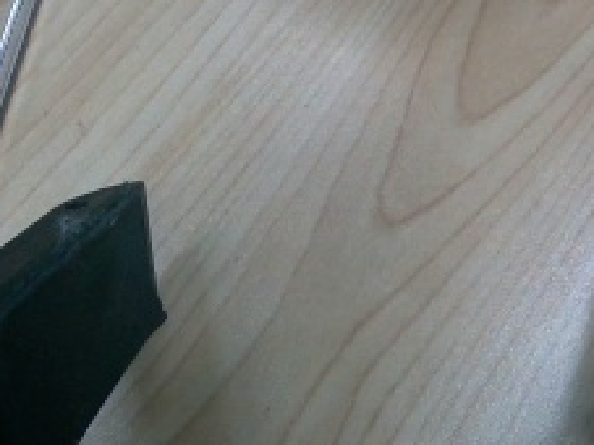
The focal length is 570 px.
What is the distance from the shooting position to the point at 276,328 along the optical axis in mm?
97

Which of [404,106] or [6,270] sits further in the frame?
[404,106]

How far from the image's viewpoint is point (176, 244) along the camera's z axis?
0.105 metres

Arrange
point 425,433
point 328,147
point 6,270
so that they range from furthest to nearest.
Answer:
point 328,147 > point 425,433 > point 6,270

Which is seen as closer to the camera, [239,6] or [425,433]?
[425,433]

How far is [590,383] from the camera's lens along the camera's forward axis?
8.9 cm

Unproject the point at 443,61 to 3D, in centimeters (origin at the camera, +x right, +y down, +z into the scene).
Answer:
(3.1, -3.4, 11.6)

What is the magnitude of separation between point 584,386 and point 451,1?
3.30 inches

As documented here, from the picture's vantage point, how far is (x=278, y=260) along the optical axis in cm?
10.2

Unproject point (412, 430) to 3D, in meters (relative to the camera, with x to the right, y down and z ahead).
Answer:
(0.018, 0.033, 0.089)

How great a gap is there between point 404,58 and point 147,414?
82mm

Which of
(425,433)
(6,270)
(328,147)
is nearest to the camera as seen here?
(6,270)

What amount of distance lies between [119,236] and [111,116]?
0.151 ft

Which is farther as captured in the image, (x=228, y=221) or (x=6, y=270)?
(x=228, y=221)

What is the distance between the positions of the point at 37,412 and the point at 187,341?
0.034 meters

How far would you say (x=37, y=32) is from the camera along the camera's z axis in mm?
127

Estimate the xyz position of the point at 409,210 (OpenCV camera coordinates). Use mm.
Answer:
(21, -2, 103)

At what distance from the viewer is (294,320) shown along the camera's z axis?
0.098 m

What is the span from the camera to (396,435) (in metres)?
0.089

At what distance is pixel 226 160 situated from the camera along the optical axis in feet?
0.363

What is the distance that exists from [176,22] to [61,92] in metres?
0.028

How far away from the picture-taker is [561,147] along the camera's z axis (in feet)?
0.346

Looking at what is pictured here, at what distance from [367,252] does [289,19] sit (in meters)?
0.056
